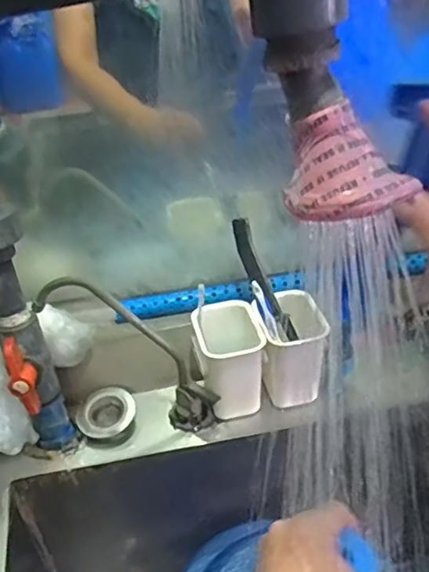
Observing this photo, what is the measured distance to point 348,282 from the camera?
724 millimetres

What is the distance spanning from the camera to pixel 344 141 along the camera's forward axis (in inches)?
11.76

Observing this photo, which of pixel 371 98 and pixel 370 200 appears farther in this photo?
pixel 371 98

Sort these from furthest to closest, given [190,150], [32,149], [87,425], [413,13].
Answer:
[413,13]
[32,149]
[190,150]
[87,425]

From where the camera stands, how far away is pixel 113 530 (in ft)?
3.216

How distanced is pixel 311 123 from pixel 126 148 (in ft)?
3.944

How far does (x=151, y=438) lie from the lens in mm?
680

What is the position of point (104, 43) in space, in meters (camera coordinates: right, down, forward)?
(-0.231, -0.506, 1.232)

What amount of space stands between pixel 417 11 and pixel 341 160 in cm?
145.1

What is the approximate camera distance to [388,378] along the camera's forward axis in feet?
2.461

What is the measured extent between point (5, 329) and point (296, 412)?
363 millimetres

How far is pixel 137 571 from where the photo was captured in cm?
91.6

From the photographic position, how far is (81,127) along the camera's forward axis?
1397mm

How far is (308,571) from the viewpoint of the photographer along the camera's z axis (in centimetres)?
40.0

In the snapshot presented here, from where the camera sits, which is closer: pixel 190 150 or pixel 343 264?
pixel 343 264

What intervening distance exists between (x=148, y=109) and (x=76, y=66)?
0.205 metres

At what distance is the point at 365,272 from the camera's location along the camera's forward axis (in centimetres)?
71.7

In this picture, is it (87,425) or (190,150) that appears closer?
(87,425)

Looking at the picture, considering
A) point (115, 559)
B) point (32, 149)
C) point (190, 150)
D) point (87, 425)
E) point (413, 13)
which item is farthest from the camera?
point (413, 13)

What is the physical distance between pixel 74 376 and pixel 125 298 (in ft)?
0.392

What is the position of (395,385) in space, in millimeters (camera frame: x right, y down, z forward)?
(228, 127, 752)

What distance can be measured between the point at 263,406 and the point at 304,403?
54mm

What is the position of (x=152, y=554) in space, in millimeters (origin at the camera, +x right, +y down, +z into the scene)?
(-99, 432, 922)
